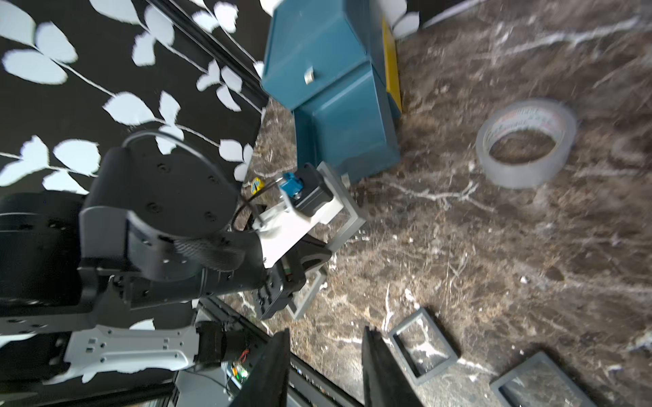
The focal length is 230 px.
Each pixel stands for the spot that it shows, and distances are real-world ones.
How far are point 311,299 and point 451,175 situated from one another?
346mm

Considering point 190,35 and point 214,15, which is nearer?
point 214,15

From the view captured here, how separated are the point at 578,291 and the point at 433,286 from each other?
0.500 feet

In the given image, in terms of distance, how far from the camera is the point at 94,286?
13.6 cm

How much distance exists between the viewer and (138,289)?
153mm

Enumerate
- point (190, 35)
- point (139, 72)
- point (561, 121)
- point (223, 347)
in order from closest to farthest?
point (561, 121) → point (223, 347) → point (139, 72) → point (190, 35)

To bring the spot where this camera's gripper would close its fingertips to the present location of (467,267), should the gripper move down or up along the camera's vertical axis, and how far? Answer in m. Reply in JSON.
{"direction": "down", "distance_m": 0.028}

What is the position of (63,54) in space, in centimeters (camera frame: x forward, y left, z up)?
(52.6, 59.9, 33.3)

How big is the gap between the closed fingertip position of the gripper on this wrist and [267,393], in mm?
36

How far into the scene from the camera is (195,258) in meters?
0.136

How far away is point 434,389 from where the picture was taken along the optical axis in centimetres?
31.0

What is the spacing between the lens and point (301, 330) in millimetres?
478

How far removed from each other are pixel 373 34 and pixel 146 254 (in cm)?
47.0

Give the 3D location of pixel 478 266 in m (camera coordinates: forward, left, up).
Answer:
(0.320, -0.219, -0.075)

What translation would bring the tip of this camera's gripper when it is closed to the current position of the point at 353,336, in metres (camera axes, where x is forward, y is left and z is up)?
(0.309, -0.054, -0.160)

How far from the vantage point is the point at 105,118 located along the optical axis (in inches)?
23.20

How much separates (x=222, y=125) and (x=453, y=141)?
736 millimetres

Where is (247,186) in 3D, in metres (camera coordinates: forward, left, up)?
(0.808, 0.266, 0.075)

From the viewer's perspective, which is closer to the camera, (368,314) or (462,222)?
(462,222)

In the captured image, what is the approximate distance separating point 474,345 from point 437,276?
0.090 metres

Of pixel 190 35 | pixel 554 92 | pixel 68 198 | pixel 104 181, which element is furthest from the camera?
pixel 190 35

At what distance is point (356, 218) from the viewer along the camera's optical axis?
27.7cm

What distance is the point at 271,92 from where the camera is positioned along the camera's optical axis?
0.434 metres

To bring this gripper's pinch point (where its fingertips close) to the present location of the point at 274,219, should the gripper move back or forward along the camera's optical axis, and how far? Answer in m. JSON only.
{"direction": "forward", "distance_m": 0.122}

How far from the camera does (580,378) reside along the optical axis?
9.33 inches

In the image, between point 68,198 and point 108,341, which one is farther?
point 108,341

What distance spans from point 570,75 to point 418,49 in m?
0.274
